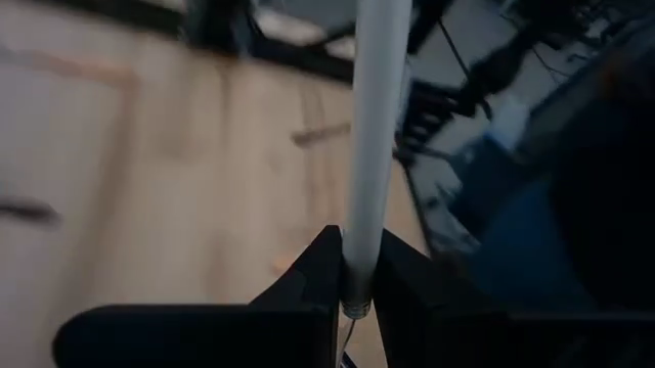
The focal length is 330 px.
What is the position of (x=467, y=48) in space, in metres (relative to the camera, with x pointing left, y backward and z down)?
(-1.372, -3.284, -1.384)

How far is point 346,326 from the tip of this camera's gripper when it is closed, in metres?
0.347

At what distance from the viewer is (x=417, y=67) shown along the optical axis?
0.695 metres

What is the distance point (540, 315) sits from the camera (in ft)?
0.115

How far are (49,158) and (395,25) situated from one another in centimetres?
47.3

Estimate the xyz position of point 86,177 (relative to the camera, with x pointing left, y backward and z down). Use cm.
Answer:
(29.1, -39.2, -1.2)

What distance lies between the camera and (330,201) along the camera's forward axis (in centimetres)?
52.1

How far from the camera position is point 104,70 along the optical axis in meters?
0.487

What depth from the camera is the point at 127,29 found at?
549mm

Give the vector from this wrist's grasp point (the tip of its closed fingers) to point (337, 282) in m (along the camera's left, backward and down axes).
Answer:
(0.008, 0.039, 0.001)

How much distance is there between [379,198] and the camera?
0.077 metres

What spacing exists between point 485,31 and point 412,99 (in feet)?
12.475

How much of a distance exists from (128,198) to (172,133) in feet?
0.394

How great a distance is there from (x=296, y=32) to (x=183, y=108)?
36.0cm

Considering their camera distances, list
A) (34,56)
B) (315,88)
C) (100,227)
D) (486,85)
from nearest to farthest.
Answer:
(100,227), (34,56), (315,88), (486,85)

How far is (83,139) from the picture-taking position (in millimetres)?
416

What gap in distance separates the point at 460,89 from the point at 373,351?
65.9 cm

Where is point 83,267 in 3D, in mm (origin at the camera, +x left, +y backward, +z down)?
(256, -341, 83)

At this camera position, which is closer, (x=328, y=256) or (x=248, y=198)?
(x=328, y=256)

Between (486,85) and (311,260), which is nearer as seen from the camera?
(311,260)

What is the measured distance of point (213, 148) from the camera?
0.488 metres

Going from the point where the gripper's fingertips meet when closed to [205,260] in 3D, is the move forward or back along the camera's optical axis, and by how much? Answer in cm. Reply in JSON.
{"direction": "forward", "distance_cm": 28.6}

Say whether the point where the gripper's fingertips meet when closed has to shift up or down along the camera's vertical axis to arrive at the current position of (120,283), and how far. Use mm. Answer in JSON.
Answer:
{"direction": "down", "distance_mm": 83}

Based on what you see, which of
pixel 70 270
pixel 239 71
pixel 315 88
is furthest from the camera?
pixel 315 88

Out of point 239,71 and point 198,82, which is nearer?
point 198,82

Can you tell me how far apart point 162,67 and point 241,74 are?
130 millimetres

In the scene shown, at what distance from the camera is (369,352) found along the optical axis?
415mm
